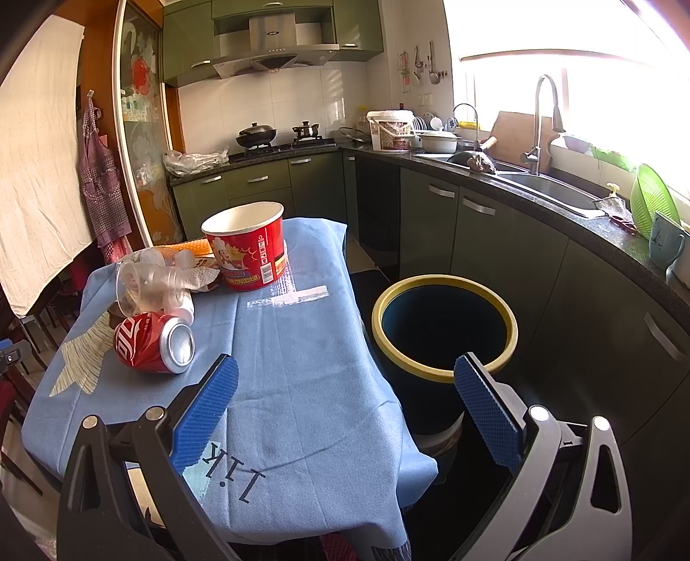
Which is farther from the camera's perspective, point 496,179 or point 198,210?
point 198,210

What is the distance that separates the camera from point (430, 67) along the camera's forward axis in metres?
1.241

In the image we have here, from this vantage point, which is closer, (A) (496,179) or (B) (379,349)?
(B) (379,349)

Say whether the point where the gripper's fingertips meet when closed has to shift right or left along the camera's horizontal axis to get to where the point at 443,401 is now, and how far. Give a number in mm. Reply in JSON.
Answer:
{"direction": "right", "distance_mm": 146}

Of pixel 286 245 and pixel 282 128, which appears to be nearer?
pixel 286 245

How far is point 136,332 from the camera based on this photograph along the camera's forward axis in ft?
0.809

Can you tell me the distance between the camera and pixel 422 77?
1361 millimetres

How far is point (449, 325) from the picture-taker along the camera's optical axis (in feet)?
1.596

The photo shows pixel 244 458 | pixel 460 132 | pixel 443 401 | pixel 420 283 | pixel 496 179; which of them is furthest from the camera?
pixel 460 132

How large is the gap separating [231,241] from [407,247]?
3.193 feet

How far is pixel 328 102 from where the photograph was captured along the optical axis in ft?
6.488

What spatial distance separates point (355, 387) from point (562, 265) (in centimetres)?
52.1

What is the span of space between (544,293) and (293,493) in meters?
0.634

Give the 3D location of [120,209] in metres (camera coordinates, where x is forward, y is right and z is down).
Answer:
(0.999, -1.172, -0.398)

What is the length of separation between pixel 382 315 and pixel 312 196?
5.455ft

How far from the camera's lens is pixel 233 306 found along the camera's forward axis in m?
0.368

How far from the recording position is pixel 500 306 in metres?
0.390

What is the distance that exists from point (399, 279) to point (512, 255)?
81.3 centimetres

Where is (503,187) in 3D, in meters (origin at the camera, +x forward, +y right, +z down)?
(0.561, 0.411, -0.249)

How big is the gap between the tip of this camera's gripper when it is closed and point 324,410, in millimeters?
126

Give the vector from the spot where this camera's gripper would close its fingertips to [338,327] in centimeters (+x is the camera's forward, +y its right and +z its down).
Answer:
(18.9, -0.6, 1.5)

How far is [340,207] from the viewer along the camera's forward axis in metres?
2.000

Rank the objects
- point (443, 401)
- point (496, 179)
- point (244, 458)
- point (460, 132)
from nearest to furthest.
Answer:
point (244, 458), point (443, 401), point (496, 179), point (460, 132)

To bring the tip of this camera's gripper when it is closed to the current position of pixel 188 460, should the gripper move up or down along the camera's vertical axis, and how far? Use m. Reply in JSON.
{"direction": "down", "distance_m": 0.019}

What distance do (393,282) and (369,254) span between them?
348 millimetres

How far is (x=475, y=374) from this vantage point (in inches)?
3.45

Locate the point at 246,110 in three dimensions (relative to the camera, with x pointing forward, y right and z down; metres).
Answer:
(1.821, -0.830, -1.494)
